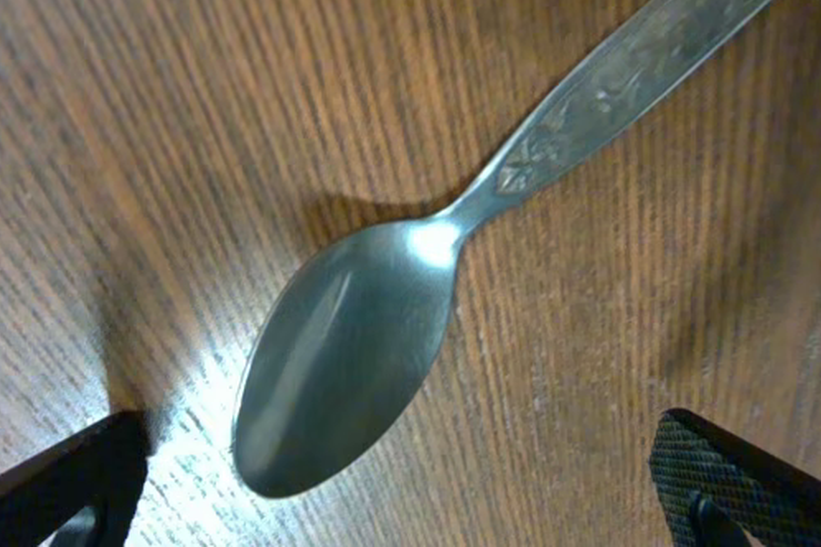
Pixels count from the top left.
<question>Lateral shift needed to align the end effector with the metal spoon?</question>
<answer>It's 8 mm left.</answer>
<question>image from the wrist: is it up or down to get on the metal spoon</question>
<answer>Up from the camera's view.</answer>
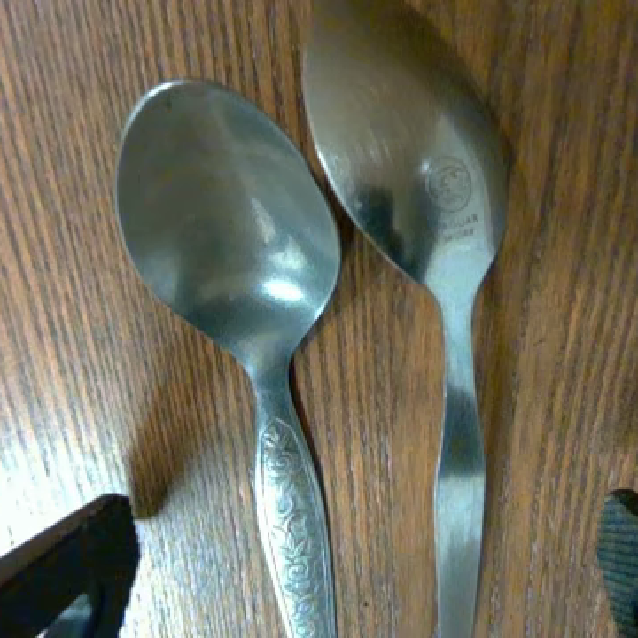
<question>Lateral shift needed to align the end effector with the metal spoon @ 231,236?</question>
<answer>It's 20 mm left.</answer>
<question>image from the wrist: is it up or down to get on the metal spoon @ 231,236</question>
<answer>Up from the camera's view.</answer>
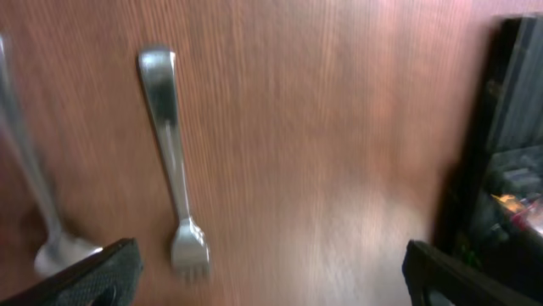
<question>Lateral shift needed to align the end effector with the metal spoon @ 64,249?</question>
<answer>It's 146 mm left.</answer>
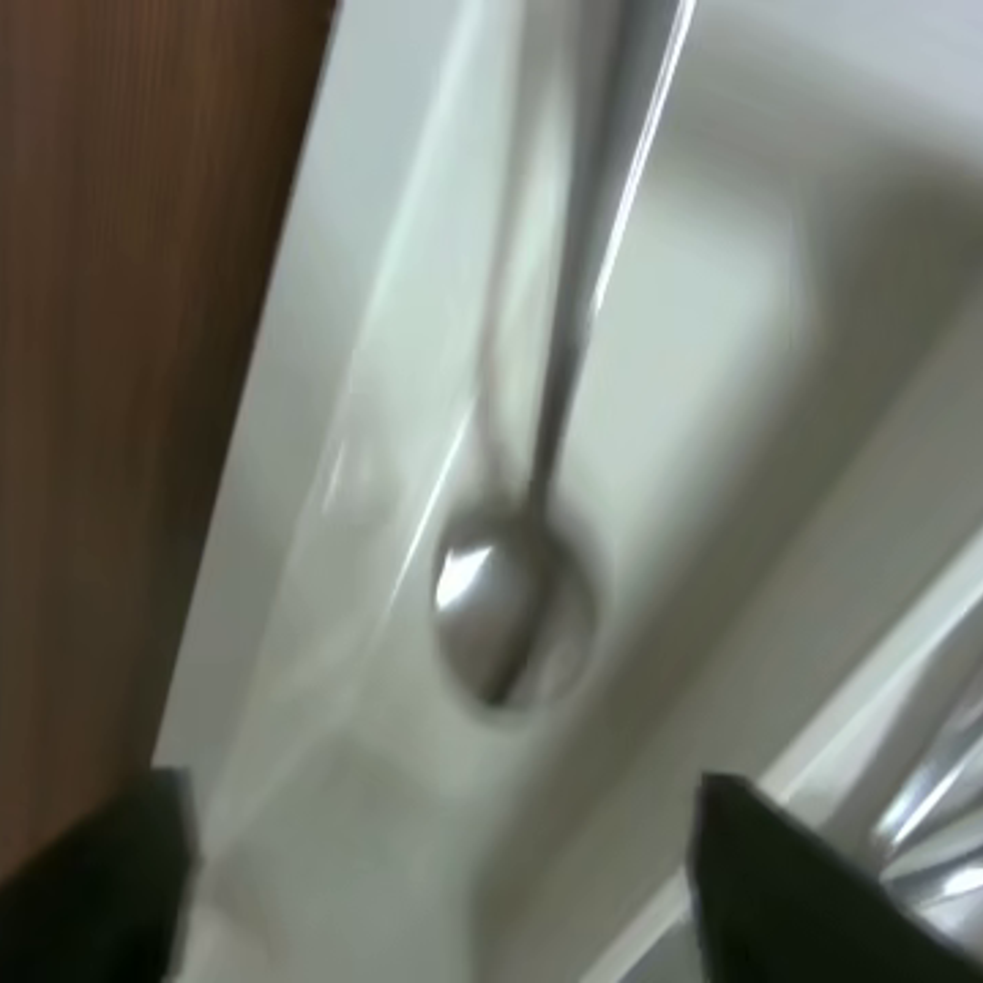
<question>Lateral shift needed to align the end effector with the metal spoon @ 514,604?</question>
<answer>It's 20 mm right.</answer>
